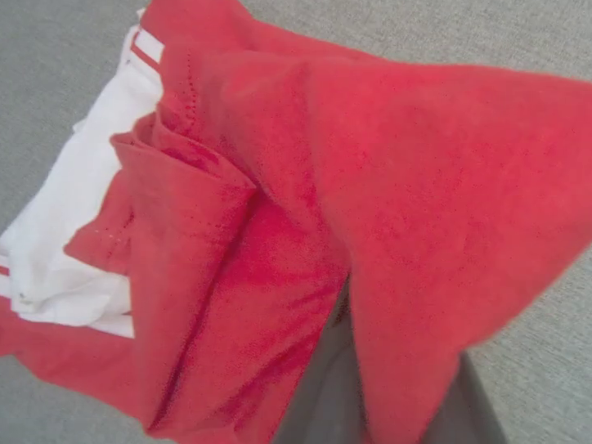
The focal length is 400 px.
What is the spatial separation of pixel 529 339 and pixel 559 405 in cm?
2.8

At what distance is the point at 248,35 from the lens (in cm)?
19.2

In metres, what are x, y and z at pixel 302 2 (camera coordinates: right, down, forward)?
(0.004, -0.113, 0.212)

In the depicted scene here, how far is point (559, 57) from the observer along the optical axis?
0.577 ft

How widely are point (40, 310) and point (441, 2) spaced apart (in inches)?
9.13

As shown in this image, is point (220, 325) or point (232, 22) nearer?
point (220, 325)

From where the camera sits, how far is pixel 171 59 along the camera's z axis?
0.19 metres

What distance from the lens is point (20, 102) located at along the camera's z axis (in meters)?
0.23

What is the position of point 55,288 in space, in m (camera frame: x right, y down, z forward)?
(-0.094, 0.026, 0.178)

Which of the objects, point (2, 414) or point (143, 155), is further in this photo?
point (2, 414)

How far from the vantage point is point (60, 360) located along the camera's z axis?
7.48 inches

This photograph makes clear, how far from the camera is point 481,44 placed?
18.6 cm

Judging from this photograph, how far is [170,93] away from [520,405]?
0.636 ft

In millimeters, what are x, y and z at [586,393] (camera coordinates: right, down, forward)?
(114, 68, 139)

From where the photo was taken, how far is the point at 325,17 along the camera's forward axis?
207 millimetres

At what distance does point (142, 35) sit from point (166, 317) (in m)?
0.13

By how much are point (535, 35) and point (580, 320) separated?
5.46 inches

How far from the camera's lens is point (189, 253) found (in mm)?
147

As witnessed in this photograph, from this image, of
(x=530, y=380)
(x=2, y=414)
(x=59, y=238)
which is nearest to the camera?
(x=530, y=380)

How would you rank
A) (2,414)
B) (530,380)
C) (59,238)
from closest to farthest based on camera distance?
1. (530,380)
2. (59,238)
3. (2,414)

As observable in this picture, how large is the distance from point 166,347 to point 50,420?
0.310 feet

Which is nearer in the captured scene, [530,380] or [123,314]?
[530,380]

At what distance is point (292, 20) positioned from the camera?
0.688 feet
